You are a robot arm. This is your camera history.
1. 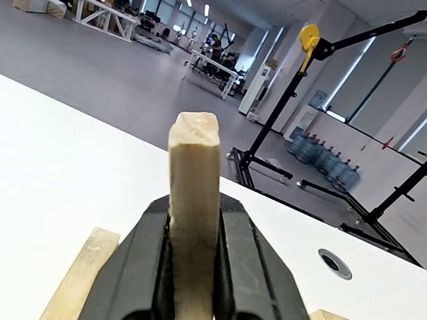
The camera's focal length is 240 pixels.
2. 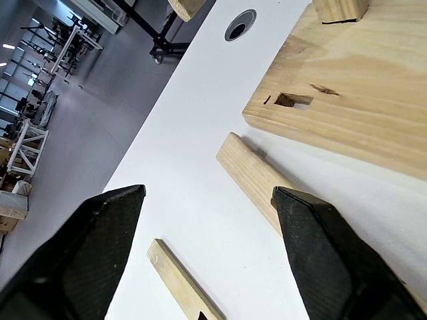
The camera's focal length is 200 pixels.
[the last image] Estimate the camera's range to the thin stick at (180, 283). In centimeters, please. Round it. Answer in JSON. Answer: {"estimate_cm": 22}
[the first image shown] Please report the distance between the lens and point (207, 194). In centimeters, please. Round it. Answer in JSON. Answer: {"estimate_cm": 6}
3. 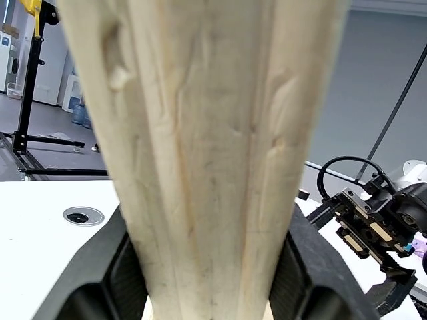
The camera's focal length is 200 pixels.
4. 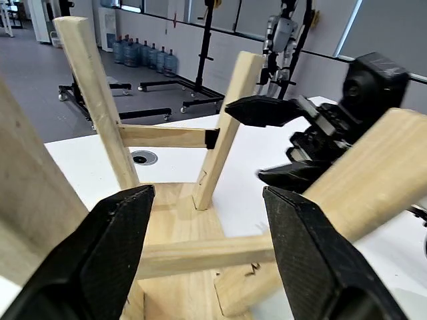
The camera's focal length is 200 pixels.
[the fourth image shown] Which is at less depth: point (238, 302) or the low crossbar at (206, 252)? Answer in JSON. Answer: {"estimate": "low crossbar at (206, 252)"}
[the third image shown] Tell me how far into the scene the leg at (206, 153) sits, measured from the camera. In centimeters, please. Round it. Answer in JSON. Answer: {"estimate_cm": 5}
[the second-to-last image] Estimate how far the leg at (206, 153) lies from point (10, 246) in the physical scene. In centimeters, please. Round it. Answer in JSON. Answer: {"estimate_cm": 31}
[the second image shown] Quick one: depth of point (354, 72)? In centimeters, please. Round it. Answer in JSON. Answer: {"estimate_cm": 16}
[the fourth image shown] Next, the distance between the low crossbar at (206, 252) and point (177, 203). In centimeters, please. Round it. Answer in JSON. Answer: {"estimate_cm": 19}
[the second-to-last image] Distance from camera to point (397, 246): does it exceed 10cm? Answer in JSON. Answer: {"estimate": true}
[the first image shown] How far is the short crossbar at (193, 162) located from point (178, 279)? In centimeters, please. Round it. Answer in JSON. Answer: {"estimate_cm": 4}
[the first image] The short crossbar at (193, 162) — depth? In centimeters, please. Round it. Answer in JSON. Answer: {"estimate_cm": 6}
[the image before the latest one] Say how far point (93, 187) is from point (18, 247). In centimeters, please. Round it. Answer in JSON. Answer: {"estimate_cm": 20}
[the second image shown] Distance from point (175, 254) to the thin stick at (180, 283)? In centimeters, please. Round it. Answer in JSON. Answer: {"estimate_cm": 4}
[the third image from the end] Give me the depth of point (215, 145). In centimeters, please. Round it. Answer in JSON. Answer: {"estimate_cm": 27}
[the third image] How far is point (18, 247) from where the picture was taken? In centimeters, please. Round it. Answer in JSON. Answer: {"estimate_cm": 23}
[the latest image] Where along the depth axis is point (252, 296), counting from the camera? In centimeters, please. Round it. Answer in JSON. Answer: {"estimate_cm": 18}
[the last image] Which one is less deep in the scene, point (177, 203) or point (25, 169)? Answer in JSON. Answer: {"estimate": "point (25, 169)"}
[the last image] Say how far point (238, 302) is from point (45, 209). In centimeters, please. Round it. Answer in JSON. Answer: {"estimate_cm": 18}
